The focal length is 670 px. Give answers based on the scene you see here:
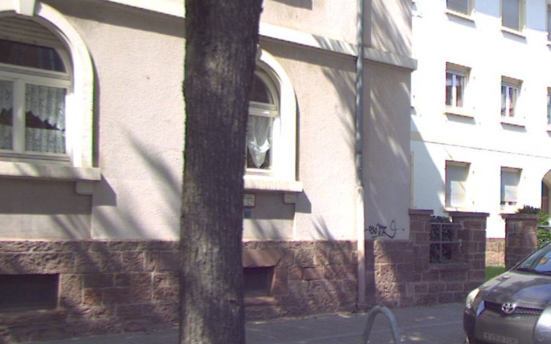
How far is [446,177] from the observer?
20401 millimetres

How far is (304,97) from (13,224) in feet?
14.6

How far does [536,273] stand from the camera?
693 centimetres

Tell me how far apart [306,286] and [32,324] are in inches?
152

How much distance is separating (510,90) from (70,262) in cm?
1828

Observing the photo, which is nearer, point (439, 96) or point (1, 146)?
point (1, 146)

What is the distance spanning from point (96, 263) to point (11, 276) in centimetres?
94

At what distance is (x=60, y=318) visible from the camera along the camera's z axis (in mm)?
8073

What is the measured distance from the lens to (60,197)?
27.1 feet

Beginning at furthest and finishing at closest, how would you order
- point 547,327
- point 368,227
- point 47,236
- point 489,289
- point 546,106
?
point 546,106
point 368,227
point 47,236
point 489,289
point 547,327

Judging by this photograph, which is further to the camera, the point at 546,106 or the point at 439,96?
the point at 546,106

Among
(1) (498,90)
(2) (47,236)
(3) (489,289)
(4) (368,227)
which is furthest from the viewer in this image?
(1) (498,90)

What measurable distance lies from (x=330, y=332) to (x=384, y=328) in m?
0.77

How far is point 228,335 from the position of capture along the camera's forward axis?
8.09 m

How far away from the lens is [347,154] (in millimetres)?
10637

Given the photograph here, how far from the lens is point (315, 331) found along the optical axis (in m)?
8.28

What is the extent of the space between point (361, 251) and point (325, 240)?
2.29 ft

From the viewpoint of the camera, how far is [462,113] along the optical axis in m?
20.9

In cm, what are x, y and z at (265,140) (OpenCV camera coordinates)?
(-12, -44, 1013)

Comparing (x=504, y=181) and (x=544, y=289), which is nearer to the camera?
(x=544, y=289)

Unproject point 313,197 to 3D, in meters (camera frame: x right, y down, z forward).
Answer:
(0.61, 0.38, 10.25)

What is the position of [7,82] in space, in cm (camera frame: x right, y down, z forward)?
(-307, -97, 822)

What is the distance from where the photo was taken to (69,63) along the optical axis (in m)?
8.58
